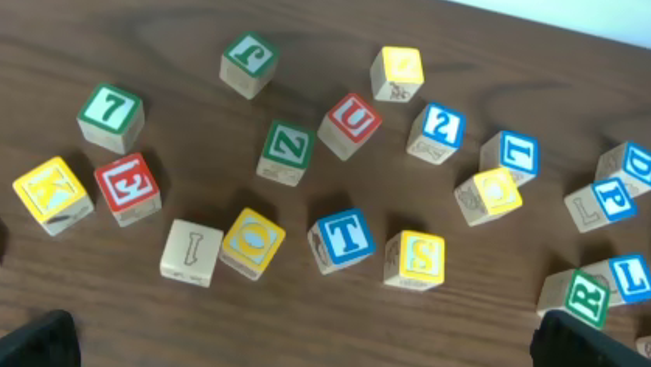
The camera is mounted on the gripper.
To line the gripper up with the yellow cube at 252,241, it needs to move 29 mm left.
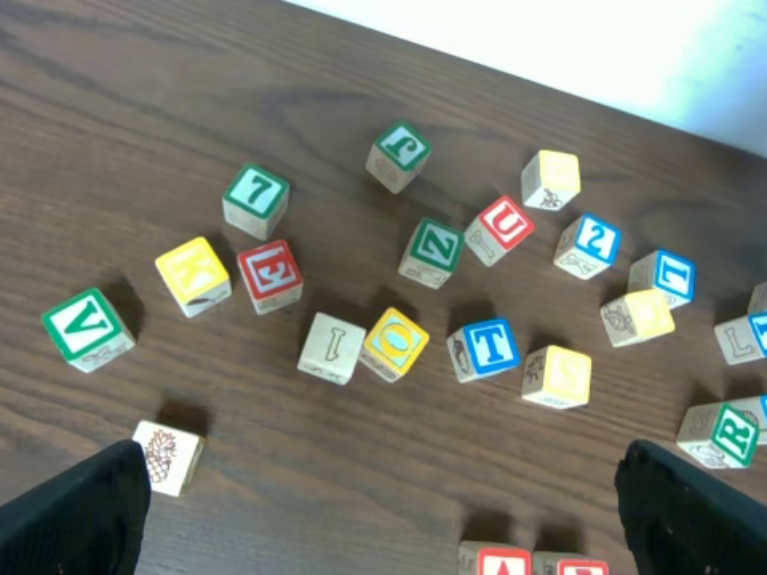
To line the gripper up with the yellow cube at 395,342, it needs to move 9 mm right.
